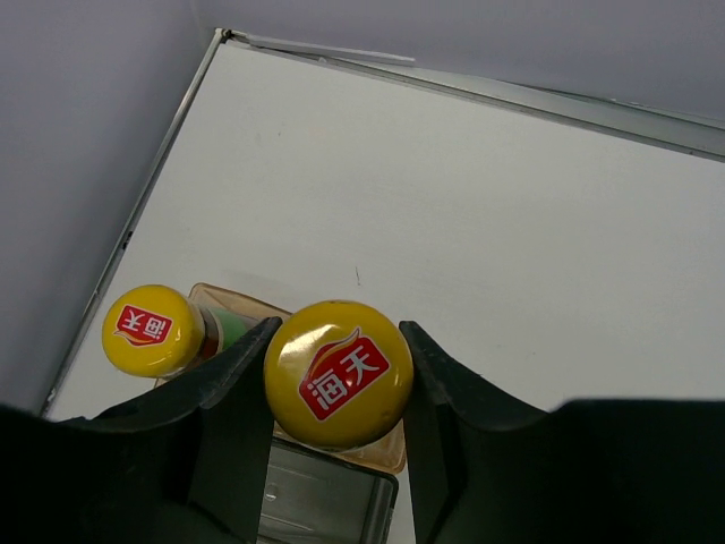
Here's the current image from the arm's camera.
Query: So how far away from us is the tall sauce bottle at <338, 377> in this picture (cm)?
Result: 10.0 centimetres
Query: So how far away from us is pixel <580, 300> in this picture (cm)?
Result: 35.1 centimetres
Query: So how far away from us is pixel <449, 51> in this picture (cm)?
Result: 41.7 centimetres
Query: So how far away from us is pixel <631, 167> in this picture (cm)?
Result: 38.5 centimetres
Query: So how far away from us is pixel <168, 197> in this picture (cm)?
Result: 38.4 centimetres
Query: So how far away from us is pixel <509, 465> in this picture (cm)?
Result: 4.9 centimetres
